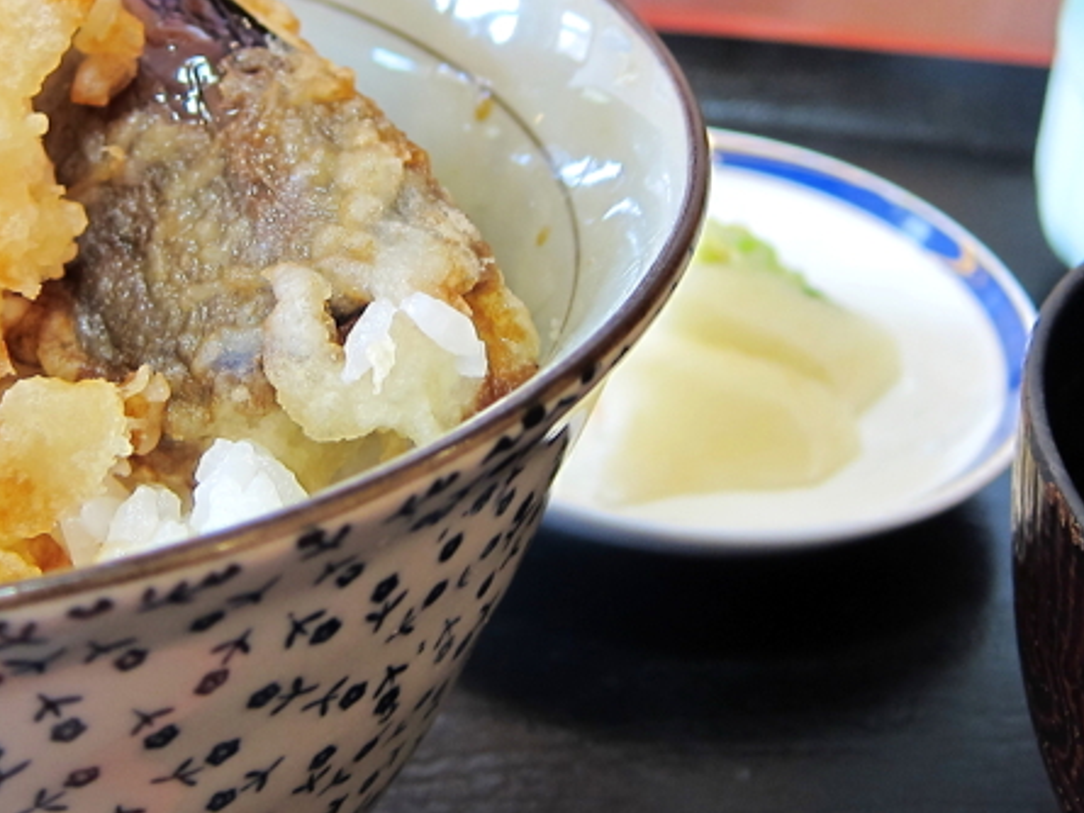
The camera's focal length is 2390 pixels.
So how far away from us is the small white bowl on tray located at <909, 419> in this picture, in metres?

~0.405 m

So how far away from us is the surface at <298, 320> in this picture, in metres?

~0.309 m

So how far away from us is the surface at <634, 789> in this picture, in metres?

~0.342 m

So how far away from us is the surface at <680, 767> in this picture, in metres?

~0.345 m

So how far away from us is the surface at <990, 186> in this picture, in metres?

~0.462 m

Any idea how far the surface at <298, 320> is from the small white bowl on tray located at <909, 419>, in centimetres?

~13.9 cm

